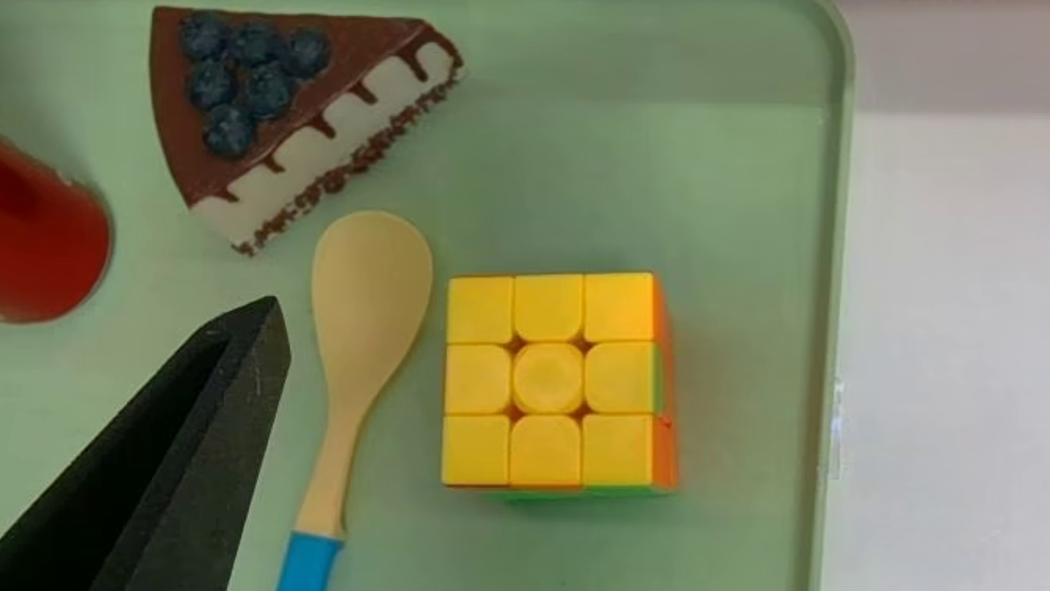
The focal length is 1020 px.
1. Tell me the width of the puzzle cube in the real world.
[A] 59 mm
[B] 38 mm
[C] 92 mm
[A]
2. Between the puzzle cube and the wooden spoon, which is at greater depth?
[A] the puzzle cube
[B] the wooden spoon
[B]
